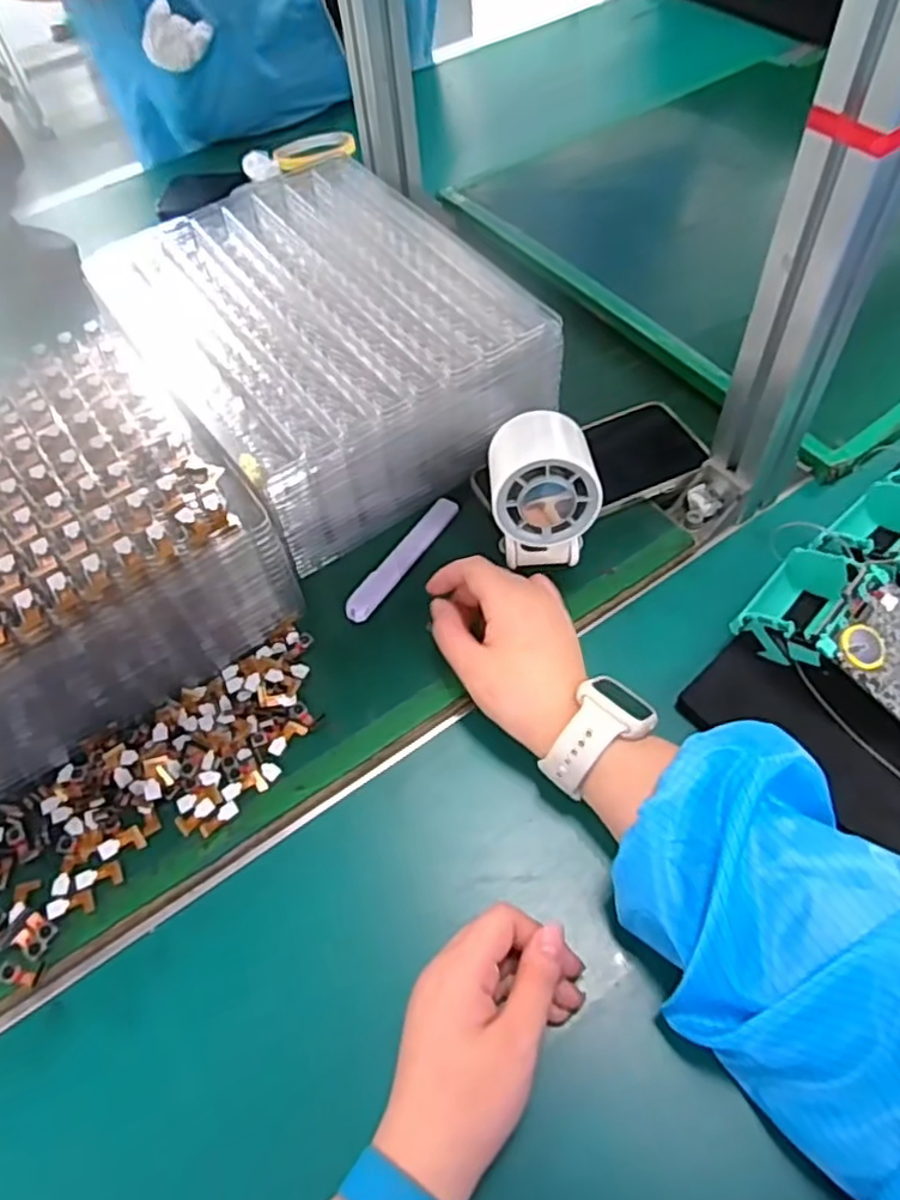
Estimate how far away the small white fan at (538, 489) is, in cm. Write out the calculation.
Endpoints: (542, 409), (542, 565)
Actual span ≈ 9.6 cm
Span in pixels = 565 − 409 = 156 px
Focal length ≈ 750 px
Depth = focal length × actual span / span in pixels = 750 × 9.6 / 156 = 46.2 cm
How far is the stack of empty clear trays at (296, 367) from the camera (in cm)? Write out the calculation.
Endpoints: (243, 186), (461, 484)
Actual span ≈ 27.4 cm
Span in pixels = √((461 − 243)² + (484 − 186)²) = 369 px
Depth = focal length × actual span / span in pixels = 750 × 27.4 / 369 = 55.7 cm
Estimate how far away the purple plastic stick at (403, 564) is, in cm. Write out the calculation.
Endpoints: (456, 502), (348, 620)
Actual span ≈ 10.6 cm
Span in pixels = √((456 − 348)² + (620 − 502)²) = 160 px
Depth = focal length × actual span / span in pixels = 750 × 10.6 / 160 = 49.7 cm
